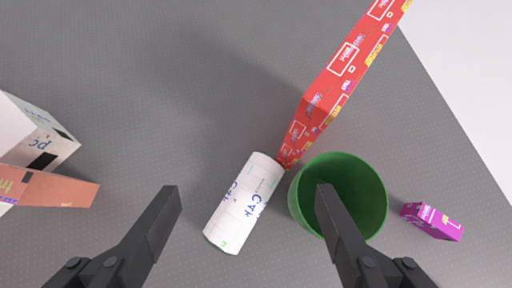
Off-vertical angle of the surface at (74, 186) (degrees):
0
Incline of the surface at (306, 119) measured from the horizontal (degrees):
90
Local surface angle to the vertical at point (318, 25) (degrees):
90
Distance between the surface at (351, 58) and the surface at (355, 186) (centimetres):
17.2
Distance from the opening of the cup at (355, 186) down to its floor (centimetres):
10.7
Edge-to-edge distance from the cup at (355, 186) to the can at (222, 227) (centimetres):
1.6
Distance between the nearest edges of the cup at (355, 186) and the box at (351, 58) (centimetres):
1.0
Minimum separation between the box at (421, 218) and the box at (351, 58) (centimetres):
16.7
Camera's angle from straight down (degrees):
18
